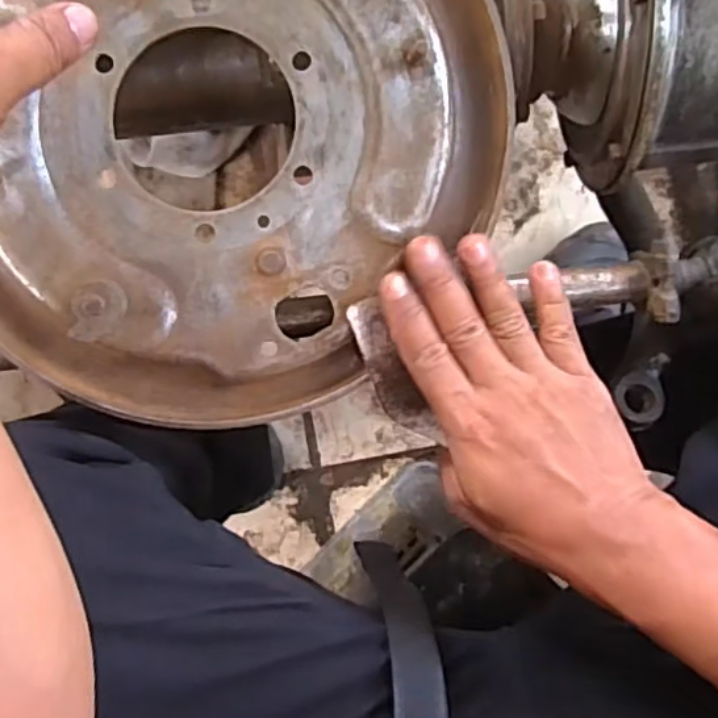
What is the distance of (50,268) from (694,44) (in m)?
0.34

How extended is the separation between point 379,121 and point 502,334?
123mm

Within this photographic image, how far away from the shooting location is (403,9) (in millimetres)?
359

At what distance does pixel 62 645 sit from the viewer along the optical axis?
0.782ft

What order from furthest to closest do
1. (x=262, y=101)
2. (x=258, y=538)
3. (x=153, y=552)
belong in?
(x=258, y=538) → (x=262, y=101) → (x=153, y=552)

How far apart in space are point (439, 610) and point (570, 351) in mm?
247

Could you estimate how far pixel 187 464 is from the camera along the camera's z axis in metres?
0.49

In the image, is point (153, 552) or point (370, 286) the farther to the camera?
point (370, 286)

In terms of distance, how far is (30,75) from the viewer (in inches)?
9.61

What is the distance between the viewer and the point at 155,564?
32.0 centimetres

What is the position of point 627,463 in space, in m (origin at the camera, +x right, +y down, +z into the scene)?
(0.122, 0.046, 0.368)

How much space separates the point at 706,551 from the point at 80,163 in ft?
1.09

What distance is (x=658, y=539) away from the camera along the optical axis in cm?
33.7

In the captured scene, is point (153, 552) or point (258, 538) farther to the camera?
point (258, 538)

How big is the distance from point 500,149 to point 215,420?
204mm

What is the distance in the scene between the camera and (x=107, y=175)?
355 mm

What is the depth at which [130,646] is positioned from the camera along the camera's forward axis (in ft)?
0.95

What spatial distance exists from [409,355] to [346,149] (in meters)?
0.11

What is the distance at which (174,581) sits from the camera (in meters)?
0.32

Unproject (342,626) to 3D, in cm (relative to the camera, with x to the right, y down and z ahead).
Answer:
(-1.1, 12.9, 38.1)

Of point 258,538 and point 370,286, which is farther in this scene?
point 258,538

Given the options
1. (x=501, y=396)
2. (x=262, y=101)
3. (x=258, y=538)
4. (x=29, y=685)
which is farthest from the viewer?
(x=258, y=538)

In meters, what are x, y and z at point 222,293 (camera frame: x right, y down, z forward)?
(-0.071, -0.035, 0.371)
